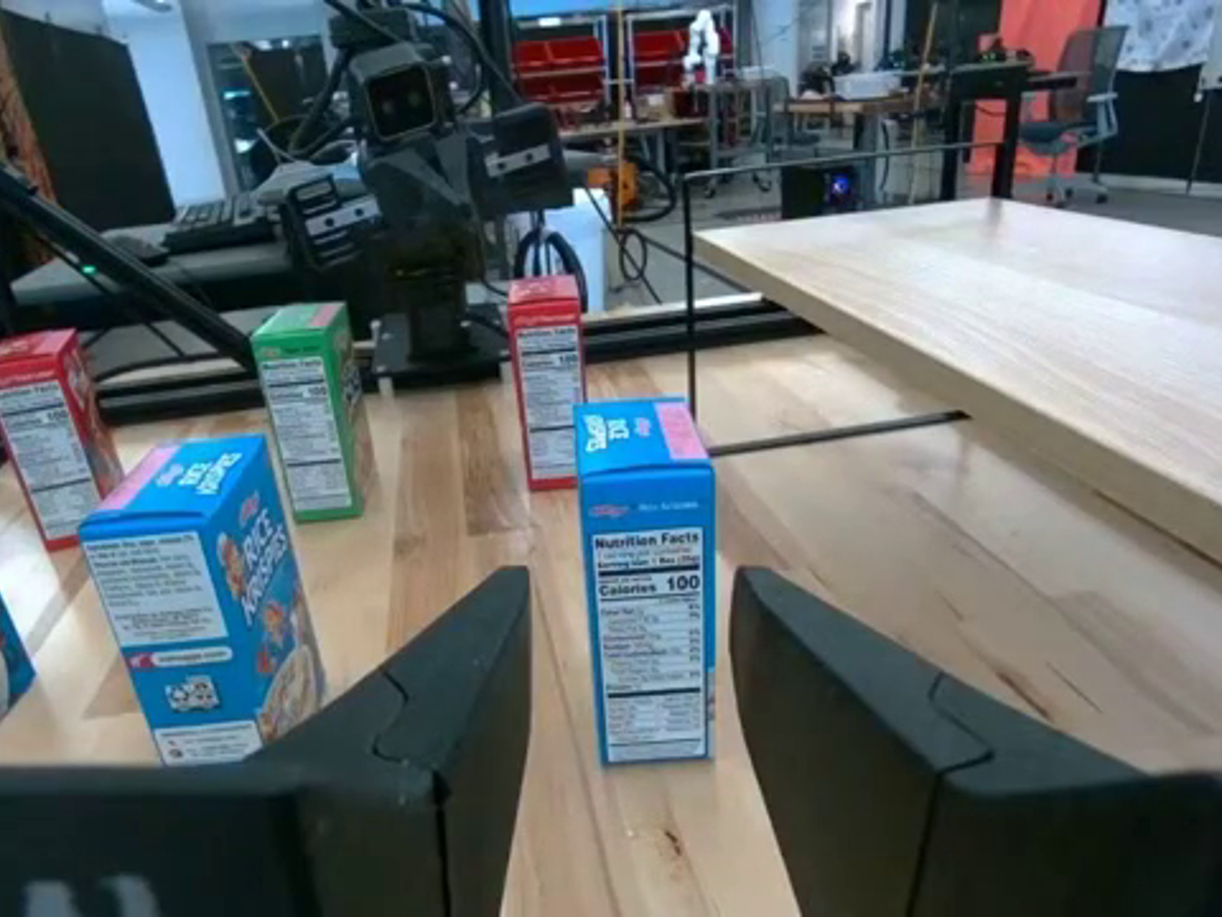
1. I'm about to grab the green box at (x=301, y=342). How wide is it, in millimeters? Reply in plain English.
The green box at (x=301, y=342) has a width of 57 mm.
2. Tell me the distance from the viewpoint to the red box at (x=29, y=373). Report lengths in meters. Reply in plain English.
Looking through the camera, the red box at (x=29, y=373) is about 0.482 m away.
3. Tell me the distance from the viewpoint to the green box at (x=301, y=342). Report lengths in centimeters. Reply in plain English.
Along the camera's viewing axis, the green box at (x=301, y=342) is 47.5 cm out.
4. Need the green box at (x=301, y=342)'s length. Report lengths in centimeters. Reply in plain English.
Physically, the green box at (x=301, y=342) is about 13.3 cm in length.
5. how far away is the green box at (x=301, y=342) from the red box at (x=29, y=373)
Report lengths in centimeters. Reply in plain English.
The Euclidean distance from the red box at (x=29, y=373) to the green box at (x=301, y=342) measures 16.5 cm.
